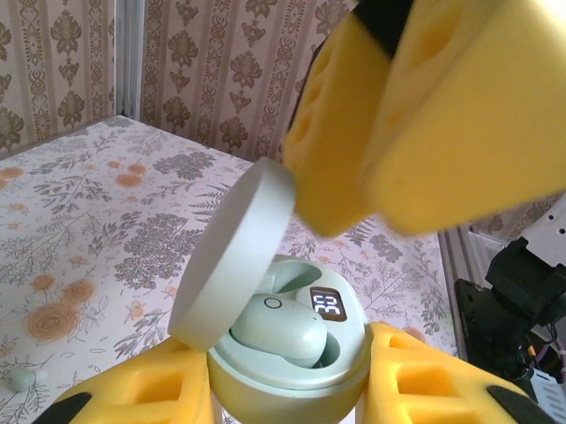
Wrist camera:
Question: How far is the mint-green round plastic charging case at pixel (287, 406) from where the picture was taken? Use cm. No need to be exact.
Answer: approx. 7 centimetres

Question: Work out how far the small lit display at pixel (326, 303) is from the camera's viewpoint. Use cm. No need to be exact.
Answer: approx. 9 centimetres

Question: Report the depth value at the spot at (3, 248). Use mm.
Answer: approx. 411 millimetres

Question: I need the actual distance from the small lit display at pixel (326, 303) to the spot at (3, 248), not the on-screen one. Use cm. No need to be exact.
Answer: approx. 46 centimetres

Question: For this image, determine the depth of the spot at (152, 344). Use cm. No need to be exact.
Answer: approx. 36 centimetres

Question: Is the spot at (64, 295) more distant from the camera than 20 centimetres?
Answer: yes

